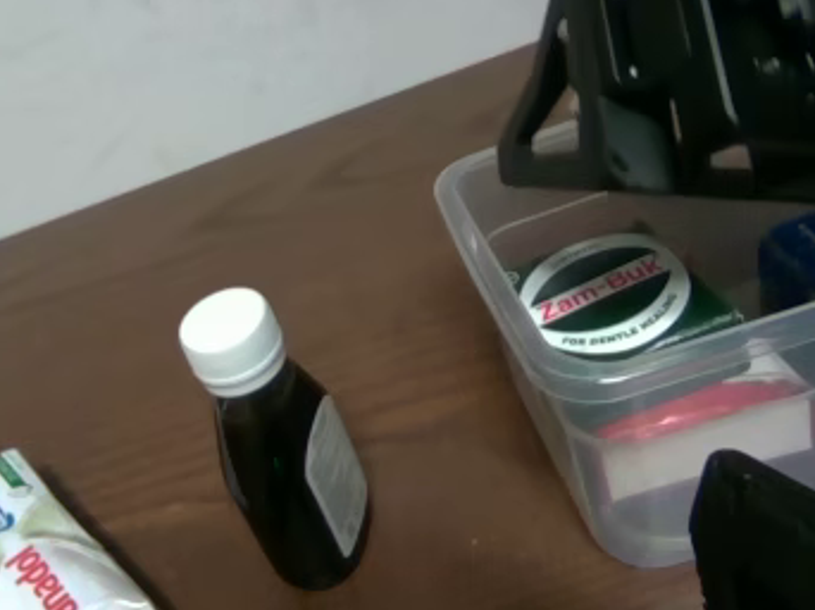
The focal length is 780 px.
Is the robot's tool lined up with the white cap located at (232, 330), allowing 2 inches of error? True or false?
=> false
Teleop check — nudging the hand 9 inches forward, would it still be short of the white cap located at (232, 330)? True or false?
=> false
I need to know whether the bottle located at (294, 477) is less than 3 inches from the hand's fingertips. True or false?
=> false
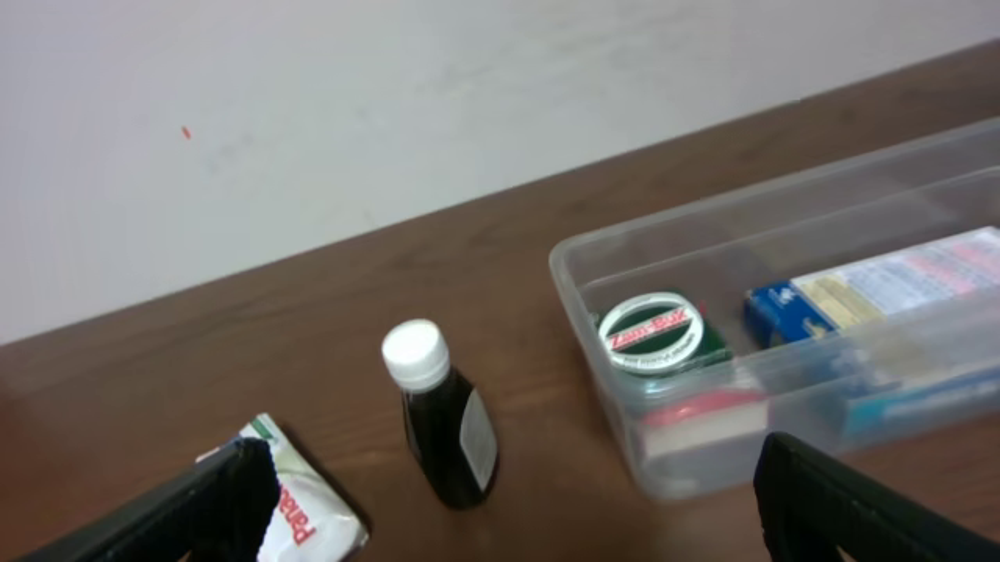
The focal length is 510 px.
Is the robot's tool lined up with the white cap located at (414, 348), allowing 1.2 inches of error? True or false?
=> false
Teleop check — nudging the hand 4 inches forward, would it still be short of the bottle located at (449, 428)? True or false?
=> true
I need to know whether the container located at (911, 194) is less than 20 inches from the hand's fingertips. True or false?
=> true
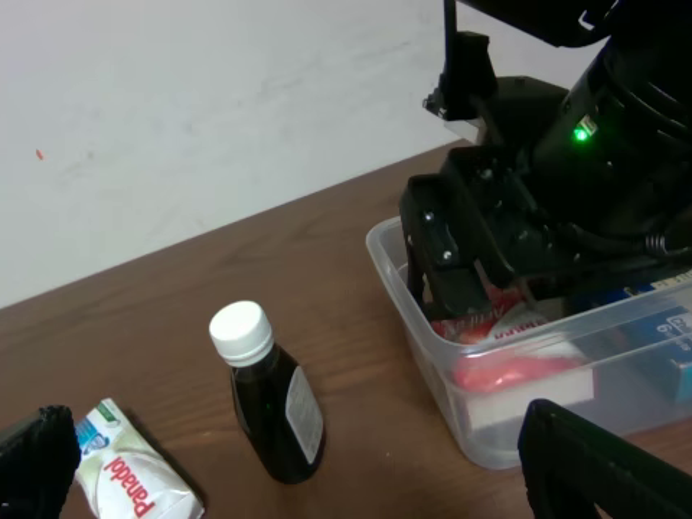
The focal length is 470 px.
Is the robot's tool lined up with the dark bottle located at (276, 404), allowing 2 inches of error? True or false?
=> false
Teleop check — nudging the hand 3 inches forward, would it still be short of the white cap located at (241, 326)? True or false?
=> true
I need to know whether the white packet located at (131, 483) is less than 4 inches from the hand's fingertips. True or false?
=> false
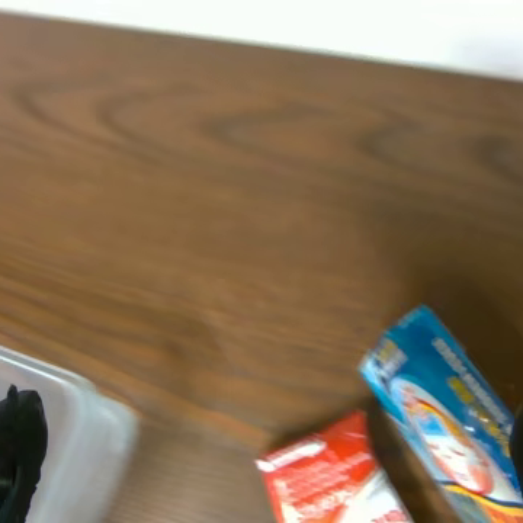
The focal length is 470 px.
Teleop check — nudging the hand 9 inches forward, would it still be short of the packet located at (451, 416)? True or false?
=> false
